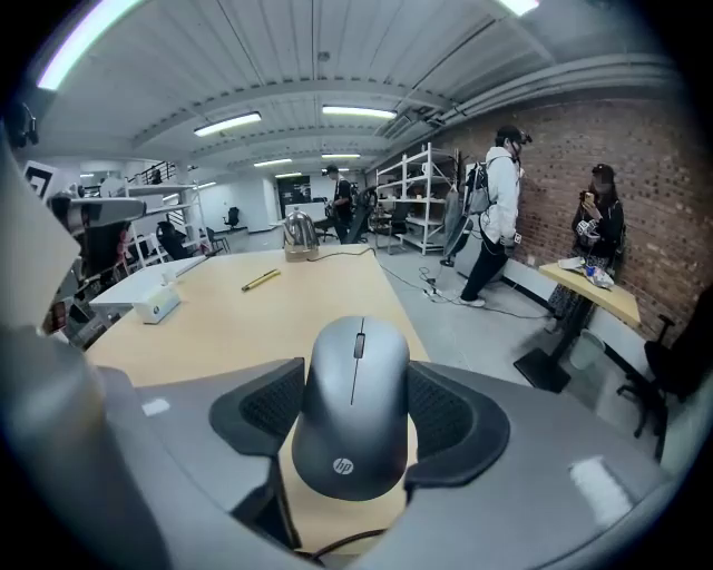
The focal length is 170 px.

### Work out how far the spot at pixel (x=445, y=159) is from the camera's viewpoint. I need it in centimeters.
About 259 cm.

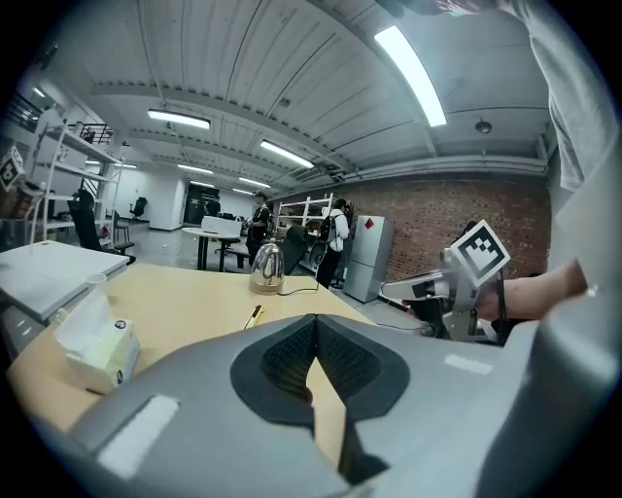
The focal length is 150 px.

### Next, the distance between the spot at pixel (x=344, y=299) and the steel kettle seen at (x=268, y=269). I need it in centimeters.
About 224 cm.

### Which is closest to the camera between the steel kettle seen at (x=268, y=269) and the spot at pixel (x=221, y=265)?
The steel kettle seen at (x=268, y=269).

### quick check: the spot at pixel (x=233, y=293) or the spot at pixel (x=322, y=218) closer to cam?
The spot at pixel (x=233, y=293).

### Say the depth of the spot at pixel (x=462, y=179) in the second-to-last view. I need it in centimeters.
About 244 cm.

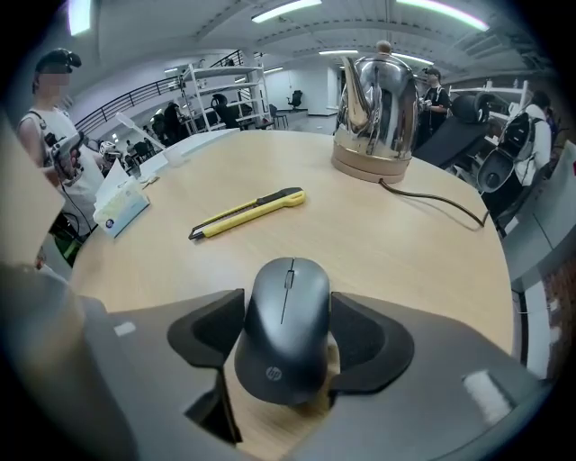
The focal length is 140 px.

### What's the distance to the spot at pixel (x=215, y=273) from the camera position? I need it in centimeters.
About 13 cm.

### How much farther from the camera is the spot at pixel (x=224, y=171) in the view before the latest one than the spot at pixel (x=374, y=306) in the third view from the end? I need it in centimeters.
404 cm.

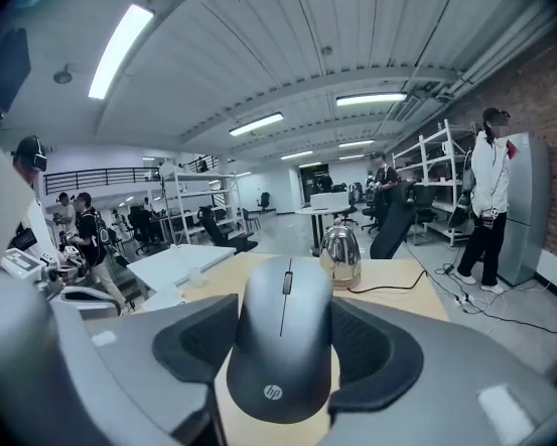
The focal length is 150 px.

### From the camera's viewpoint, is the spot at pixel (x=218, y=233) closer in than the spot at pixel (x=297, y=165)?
Yep.

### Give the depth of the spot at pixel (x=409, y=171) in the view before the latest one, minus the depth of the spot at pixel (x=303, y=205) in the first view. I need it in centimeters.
-220 cm.

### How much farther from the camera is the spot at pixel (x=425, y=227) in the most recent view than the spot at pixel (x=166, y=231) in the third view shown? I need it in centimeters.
232 cm.

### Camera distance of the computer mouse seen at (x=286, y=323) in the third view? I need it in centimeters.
About 8 cm.

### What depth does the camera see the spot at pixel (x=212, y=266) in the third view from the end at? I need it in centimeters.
About 262 cm.

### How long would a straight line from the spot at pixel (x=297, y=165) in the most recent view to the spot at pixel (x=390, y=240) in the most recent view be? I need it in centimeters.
About 501 cm.

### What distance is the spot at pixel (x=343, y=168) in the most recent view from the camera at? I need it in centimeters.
About 495 cm.

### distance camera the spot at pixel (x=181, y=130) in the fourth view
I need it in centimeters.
About 277 cm.

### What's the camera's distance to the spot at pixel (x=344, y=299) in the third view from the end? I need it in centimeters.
About 251 cm.

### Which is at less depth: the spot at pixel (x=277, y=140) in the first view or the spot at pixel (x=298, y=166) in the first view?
The spot at pixel (x=277, y=140) in the first view.

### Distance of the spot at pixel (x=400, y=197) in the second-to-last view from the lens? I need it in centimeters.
About 18 cm.

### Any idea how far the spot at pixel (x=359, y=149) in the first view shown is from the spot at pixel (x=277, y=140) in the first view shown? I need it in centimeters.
About 261 cm.

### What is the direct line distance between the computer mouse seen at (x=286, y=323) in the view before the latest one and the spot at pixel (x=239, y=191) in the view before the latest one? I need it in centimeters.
About 21 cm.

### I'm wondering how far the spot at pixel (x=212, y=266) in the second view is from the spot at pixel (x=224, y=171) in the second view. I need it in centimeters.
About 374 cm.

